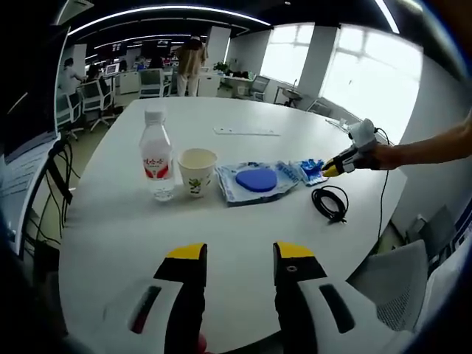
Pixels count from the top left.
Operator: Would the paper cup go between two walls 10 centimetres apart?
Robot: Yep
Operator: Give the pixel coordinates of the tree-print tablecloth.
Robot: No tree-print tablecloth in view, so I can't say.
